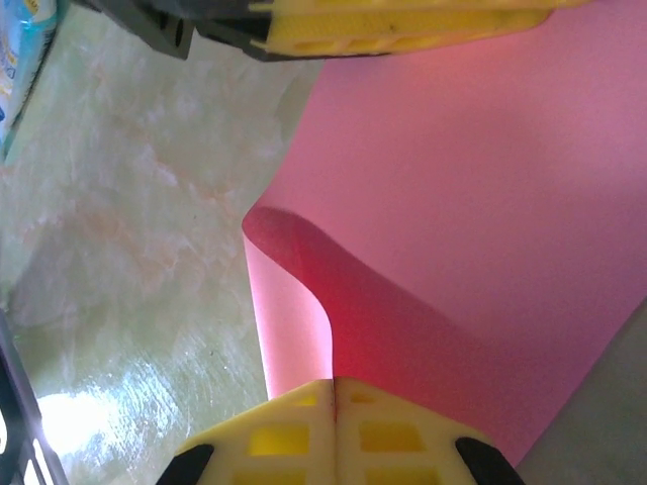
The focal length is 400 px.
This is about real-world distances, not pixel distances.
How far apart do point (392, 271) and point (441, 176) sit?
27mm

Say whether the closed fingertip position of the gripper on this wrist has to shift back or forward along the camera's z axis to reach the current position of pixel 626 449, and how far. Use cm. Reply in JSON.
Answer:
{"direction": "back", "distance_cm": 1.8}

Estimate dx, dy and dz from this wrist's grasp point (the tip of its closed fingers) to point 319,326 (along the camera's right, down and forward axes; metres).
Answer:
(-0.004, -0.012, 0.024)

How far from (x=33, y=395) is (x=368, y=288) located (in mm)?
278

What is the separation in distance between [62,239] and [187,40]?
0.201 metres

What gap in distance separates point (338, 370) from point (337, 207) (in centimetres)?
4.7

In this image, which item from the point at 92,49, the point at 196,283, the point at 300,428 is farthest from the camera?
the point at 92,49

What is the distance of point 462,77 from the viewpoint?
96 millimetres

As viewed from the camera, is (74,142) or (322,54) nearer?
(322,54)

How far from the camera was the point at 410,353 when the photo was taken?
0.100m

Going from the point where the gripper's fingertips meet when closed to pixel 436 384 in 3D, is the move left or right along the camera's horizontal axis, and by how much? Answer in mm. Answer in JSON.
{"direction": "right", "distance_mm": 25}

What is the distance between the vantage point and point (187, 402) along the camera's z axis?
0.159 m

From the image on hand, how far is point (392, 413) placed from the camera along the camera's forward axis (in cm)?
7.2

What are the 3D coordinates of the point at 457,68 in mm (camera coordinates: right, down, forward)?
(32, -43, 96)

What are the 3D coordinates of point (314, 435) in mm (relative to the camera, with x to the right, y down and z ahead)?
(-2, 33, 66)

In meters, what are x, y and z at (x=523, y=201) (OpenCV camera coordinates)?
(0.044, -0.009, 0.087)

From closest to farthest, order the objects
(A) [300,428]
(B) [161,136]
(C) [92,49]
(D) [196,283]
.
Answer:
(A) [300,428] < (D) [196,283] < (B) [161,136] < (C) [92,49]

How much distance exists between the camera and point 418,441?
0.220 ft

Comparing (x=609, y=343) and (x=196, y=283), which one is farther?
(x=196, y=283)

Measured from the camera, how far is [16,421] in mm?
274

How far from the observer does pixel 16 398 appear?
280mm

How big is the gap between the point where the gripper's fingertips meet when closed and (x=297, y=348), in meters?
0.031

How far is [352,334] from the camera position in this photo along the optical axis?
11.0 cm

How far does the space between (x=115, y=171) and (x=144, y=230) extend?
45 millimetres

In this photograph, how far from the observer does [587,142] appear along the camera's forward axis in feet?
0.264

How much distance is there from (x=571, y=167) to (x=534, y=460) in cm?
6.3

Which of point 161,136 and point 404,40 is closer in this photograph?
point 404,40
